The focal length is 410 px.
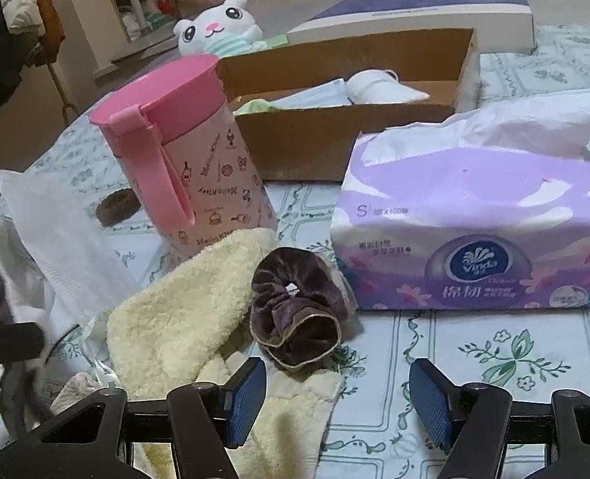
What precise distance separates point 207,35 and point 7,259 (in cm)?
47.8

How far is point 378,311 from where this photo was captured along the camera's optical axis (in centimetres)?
22.1

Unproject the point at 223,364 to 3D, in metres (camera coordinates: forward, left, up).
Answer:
(0.214, 0.039, -0.065)

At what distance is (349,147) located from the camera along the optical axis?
0.979 ft

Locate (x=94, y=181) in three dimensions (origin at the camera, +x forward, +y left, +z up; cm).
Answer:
(50.2, 26.2, 7.8)

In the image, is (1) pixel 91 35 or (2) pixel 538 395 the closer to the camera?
(2) pixel 538 395

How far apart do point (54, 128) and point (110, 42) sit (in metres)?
0.50

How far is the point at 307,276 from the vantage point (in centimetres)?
20.6

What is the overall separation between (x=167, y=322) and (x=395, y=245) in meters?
0.13

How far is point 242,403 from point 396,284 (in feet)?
0.39

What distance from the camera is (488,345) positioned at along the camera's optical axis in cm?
18.2

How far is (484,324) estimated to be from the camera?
0.626 ft

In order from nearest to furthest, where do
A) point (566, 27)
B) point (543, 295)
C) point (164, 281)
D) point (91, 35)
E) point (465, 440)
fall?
point (465, 440)
point (543, 295)
point (164, 281)
point (566, 27)
point (91, 35)

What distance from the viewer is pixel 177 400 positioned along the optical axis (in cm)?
8.7

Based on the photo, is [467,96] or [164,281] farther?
[467,96]

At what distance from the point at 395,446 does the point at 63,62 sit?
190.6 cm

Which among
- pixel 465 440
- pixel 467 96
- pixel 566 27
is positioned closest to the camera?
pixel 465 440

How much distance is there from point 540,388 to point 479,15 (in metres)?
0.48

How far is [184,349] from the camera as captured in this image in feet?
0.68

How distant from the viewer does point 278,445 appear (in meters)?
0.17

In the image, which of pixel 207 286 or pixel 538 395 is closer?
pixel 538 395

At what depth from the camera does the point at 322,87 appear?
0.49 meters

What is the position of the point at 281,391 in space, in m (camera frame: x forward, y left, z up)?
(0.199, 0.007, -0.075)
